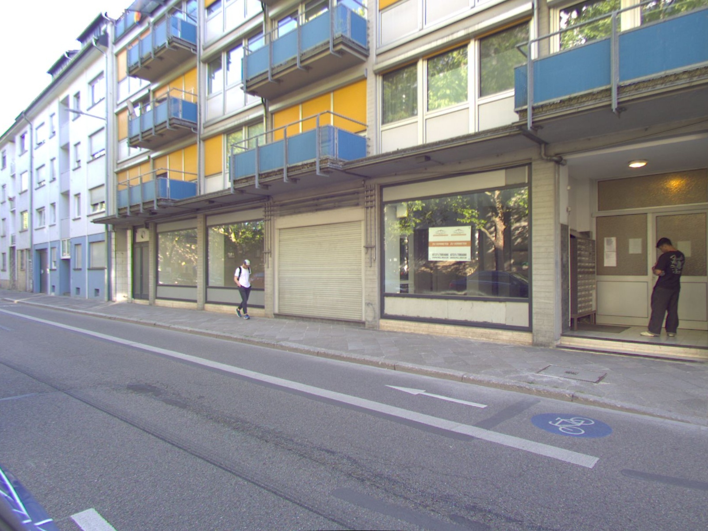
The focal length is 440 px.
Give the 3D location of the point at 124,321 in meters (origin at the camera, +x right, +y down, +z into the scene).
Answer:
(-7.51, 1.78, 14.51)

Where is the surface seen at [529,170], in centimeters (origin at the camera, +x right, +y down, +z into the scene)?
(322, -170, 810)

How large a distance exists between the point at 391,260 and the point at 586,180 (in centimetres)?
458

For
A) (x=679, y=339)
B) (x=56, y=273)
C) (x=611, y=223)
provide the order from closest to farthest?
(x=679, y=339)
(x=611, y=223)
(x=56, y=273)

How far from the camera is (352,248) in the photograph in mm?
11013

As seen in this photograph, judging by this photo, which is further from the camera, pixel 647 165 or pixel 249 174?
pixel 249 174

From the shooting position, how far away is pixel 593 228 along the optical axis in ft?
31.1

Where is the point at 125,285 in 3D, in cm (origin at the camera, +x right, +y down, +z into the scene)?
(-1104, 94, 2145)

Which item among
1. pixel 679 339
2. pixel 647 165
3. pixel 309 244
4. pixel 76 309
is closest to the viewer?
pixel 679 339

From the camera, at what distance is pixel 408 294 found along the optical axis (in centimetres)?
990

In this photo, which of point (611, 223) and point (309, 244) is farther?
point (309, 244)

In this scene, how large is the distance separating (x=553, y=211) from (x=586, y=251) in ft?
4.96

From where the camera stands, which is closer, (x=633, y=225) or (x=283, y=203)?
(x=633, y=225)

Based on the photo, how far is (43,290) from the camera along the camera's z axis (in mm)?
30875

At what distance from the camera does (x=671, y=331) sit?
757cm

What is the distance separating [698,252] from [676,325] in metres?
1.74

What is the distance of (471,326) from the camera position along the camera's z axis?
8869 mm

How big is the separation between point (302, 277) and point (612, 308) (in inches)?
298

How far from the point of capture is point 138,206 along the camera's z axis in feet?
52.8

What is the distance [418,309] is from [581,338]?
329 centimetres

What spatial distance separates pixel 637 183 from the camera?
8.98 meters

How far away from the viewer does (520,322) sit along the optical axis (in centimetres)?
823

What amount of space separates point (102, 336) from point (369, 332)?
22.0 feet
